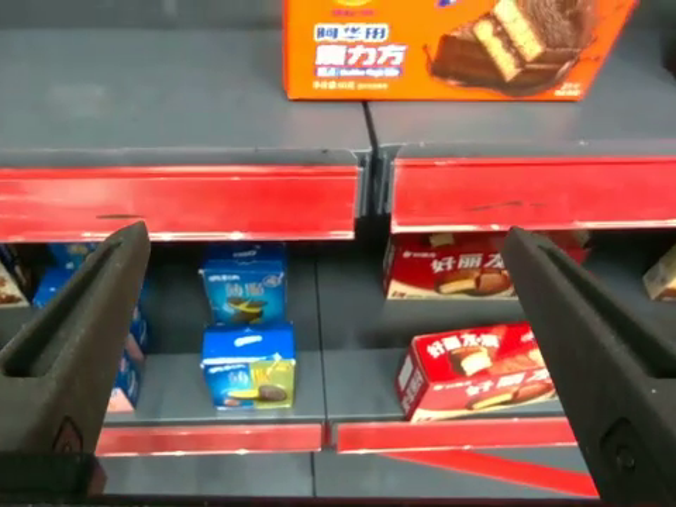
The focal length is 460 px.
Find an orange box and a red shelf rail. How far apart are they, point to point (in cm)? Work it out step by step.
Orange box: pixel (372, 49), depth ≈ 24.2 cm
Red shelf rail: pixel (457, 195), depth ≈ 24.5 cm
Offset in the image plane ≈ 8.9 cm
Depth offset = 24.5 − 24.2 = 0.3 cm
Total distance = √(offset in the image plane² + depth offset²) = √(8.9² + 0.3²) = 8.9 cm
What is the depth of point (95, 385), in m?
0.09
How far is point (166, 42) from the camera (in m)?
0.31
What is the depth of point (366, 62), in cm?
24.8
